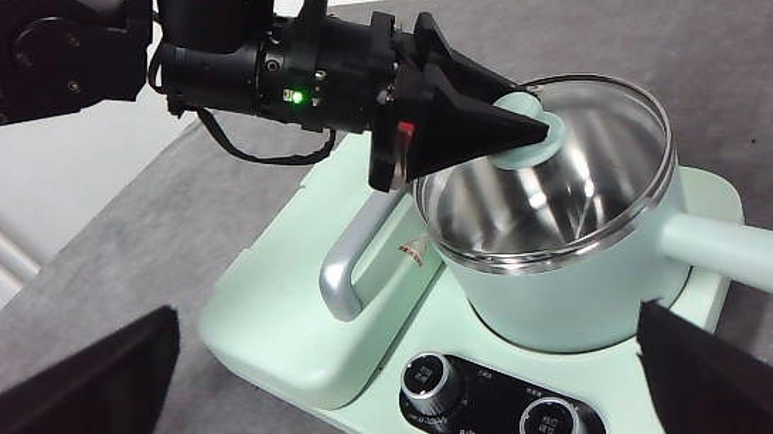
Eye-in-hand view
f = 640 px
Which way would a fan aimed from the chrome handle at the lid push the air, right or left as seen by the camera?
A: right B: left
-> A
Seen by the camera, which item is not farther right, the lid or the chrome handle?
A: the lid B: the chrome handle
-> B
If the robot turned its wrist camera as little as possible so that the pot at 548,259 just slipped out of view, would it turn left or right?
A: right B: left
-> B
